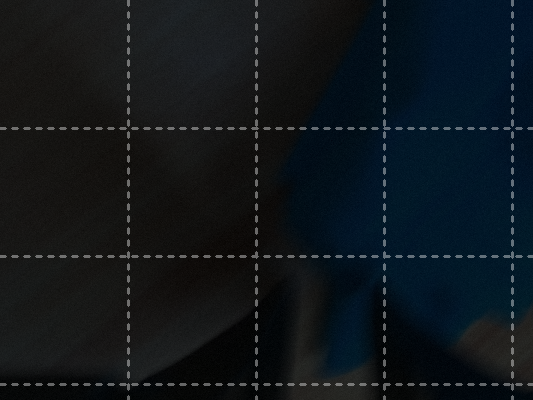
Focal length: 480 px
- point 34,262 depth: 4.5in
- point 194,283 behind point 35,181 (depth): 1.1in
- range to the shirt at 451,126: 5.4in
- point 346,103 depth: 5.0in
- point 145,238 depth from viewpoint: 4.9in
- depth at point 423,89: 5.0in
